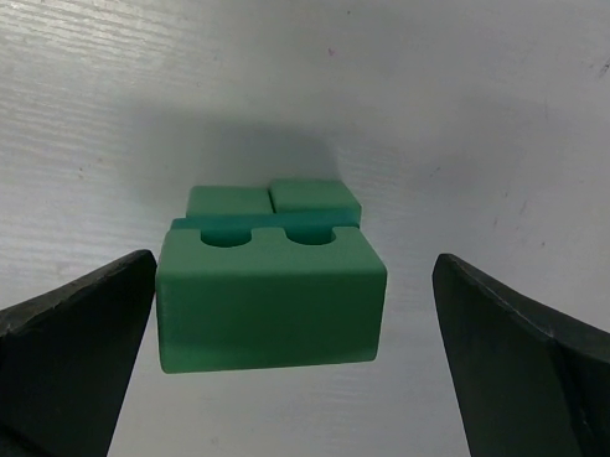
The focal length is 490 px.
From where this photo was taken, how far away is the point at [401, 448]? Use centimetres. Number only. 25.8
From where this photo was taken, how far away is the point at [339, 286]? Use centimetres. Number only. 12.7
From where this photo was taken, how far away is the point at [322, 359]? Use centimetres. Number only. 13.5
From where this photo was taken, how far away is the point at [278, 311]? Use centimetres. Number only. 12.7
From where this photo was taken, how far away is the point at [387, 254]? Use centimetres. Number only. 21.2
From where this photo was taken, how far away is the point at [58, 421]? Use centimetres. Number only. 9.8
